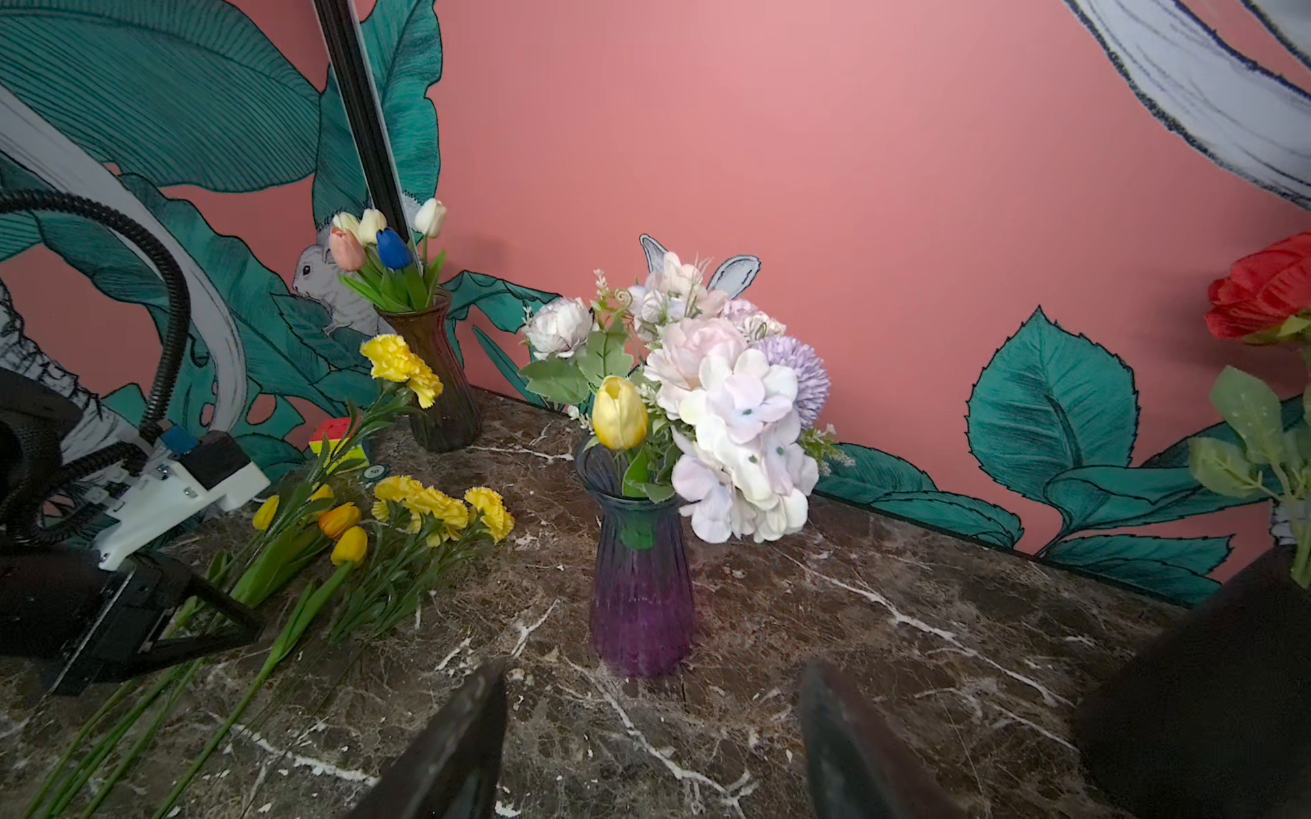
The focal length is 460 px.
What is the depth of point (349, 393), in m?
0.790
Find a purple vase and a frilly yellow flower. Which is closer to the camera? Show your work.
Purple vase: at (644, 618), depth ≈ 39.1 cm
Frilly yellow flower: at (498, 521), depth ≈ 54.4 cm
Comparison: 39.1 < 54.4
Closer to the camera: purple vase
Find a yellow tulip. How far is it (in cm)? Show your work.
Pixel: (621, 419)
Edge pixels: (619, 377), (619, 450)
Size in pixels = 450 − 377 = 73 px
Real size ≈ 4.0 cm
Depth = focal length × real size / size in pixels = 460 × 4.0 / 73 = 25.2 cm
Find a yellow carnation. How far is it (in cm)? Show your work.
Pixel: (384, 351)
Edge pixels: (371, 339), (406, 380)
Size in pixels = √((406 − 371)² + (380 − 339)²) = 54 px
Real size ≈ 4.5 cm
Depth = focal length × real size / size in pixels = 460 × 4.5 / 54 = 38.3 cm
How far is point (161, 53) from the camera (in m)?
0.506
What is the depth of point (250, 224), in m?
0.612
